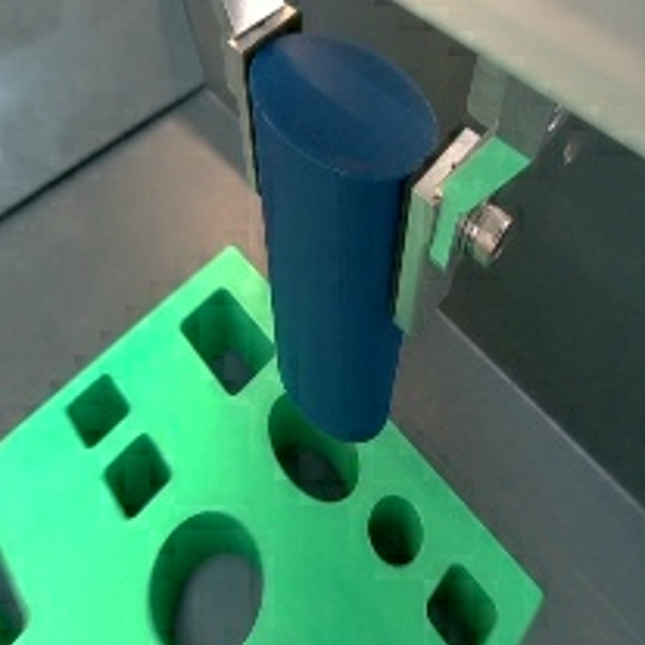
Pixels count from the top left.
Query: What's the camera depth reading for the surface at (48, 232)? Reply in plain English.
Result: About 15.1 in.
Query: Work out how far the surface at (73, 468) is from the camera's viewpoint. Reply in plain English.
Result: I'd say 9.5 in.
Query: Camera-to-surface at (163, 546) range? Reply in plain English.
Result: I'd estimate 9.0 in.
